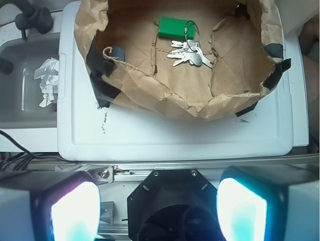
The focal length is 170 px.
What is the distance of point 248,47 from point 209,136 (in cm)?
16.8

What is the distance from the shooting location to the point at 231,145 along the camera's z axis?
276 millimetres

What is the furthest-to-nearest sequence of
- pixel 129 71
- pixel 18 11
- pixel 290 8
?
pixel 18 11 > pixel 290 8 > pixel 129 71

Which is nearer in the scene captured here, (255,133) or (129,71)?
(129,71)

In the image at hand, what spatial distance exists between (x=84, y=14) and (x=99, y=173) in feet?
0.772

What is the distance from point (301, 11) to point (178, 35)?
0.671 feet

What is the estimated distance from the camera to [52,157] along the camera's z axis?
295 millimetres

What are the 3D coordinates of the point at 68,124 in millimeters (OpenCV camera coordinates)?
(-147, 2, 288)

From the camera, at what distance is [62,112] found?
0.948 feet

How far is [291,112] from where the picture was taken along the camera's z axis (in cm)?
27.7

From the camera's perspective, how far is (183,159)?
0.278 m

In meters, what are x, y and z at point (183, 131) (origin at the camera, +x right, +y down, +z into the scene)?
(0.053, 0.014, 0.280)

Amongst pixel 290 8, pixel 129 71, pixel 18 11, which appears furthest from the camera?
pixel 18 11

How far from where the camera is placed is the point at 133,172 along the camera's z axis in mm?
281

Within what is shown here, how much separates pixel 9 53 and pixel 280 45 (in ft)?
1.564

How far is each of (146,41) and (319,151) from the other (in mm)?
378

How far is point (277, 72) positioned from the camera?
161mm

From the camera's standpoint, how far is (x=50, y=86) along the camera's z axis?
31.5 cm

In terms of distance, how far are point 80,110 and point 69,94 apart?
0.035 meters

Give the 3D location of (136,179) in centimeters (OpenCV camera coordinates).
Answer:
(-2.6, 9.6, 28.1)

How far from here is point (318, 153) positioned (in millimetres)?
274

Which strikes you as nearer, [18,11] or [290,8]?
[290,8]

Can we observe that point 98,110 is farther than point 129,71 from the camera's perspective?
Yes
